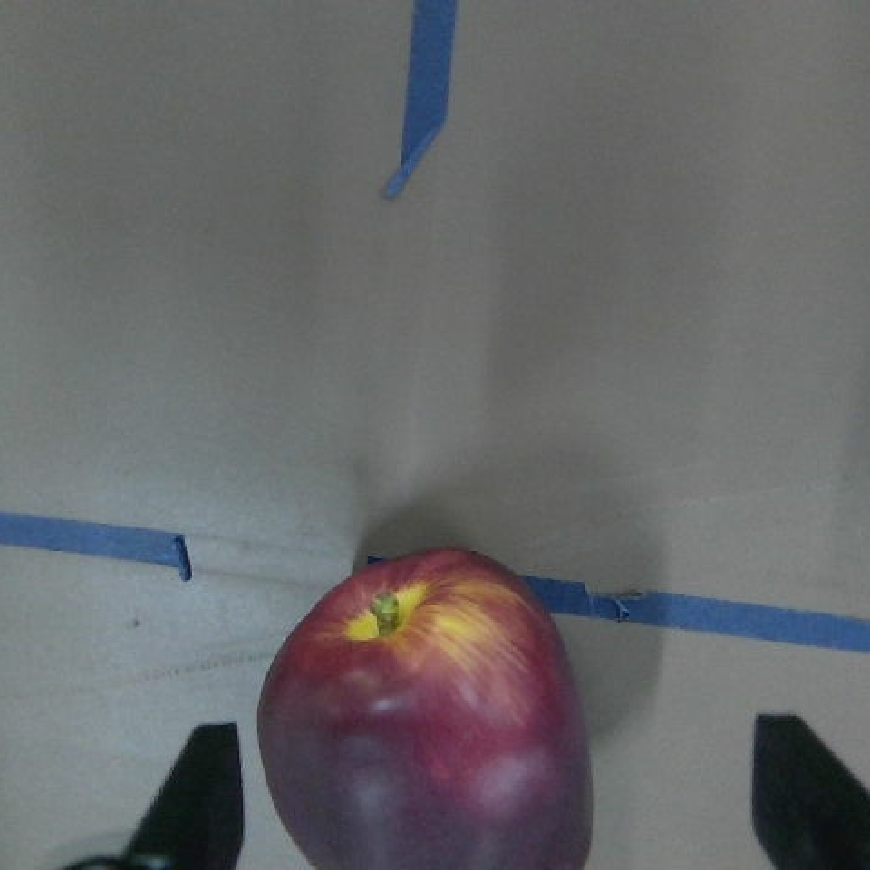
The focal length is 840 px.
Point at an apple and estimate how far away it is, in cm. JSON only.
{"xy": [423, 734], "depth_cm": 16.9}
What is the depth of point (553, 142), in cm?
19.2
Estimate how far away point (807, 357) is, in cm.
19.9
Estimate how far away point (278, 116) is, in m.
0.197
